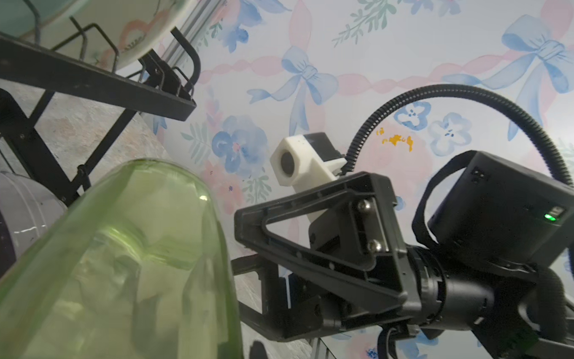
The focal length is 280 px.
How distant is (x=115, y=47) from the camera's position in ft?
0.512

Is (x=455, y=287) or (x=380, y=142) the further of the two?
(x=380, y=142)

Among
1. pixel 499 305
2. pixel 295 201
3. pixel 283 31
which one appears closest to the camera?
pixel 295 201

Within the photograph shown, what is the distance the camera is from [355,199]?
0.534ft

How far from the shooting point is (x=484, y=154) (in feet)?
0.686

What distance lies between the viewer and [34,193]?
0.646ft

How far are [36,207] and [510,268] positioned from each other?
13.33 inches

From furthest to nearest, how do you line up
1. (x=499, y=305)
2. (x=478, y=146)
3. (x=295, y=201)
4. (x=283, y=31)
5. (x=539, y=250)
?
(x=283, y=31) → (x=478, y=146) → (x=499, y=305) → (x=539, y=250) → (x=295, y=201)

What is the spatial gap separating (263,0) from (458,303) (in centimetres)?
68.0

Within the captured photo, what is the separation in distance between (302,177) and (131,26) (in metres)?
0.157

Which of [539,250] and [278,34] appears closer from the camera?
[539,250]

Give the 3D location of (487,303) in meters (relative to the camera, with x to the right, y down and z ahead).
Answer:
(0.143, 0.085, 0.231)

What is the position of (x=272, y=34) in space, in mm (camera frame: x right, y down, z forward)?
(-41, -311, 679)

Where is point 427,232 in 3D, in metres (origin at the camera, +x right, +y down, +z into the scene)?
(0.102, 0.038, 0.233)

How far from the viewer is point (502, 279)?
23.2 centimetres

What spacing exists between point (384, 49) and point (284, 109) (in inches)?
8.93

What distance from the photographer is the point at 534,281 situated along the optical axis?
0.714ft

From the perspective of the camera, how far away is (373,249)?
149 mm

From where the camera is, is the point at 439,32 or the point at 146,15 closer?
the point at 146,15

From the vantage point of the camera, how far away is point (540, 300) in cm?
22.0

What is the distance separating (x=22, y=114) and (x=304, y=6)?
22.73 inches

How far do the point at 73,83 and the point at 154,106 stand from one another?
6.7 cm

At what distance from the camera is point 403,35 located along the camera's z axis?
0.623 meters
